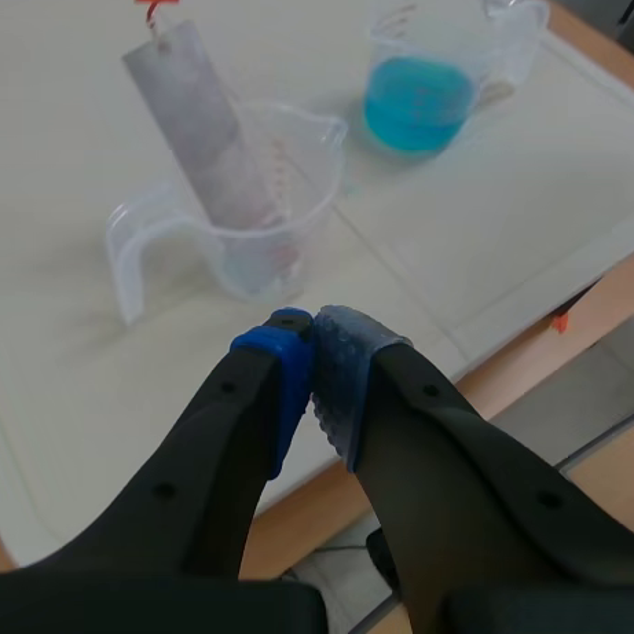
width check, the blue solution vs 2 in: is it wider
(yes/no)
yes

